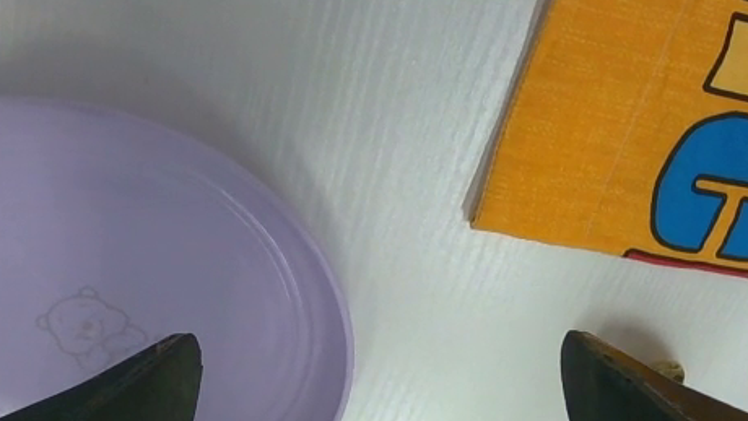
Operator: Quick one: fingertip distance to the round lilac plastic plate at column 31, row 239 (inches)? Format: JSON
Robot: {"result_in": 5.8}
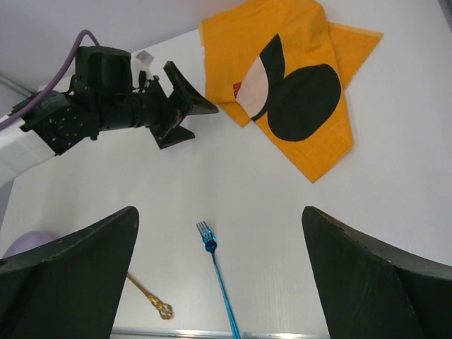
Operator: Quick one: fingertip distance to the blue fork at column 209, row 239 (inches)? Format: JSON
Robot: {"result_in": 15.0}
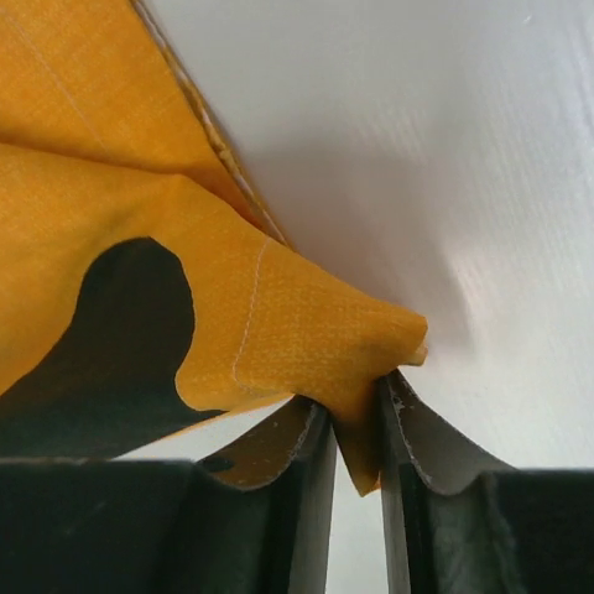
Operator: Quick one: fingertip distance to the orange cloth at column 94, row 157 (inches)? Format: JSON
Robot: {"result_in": 4.4}
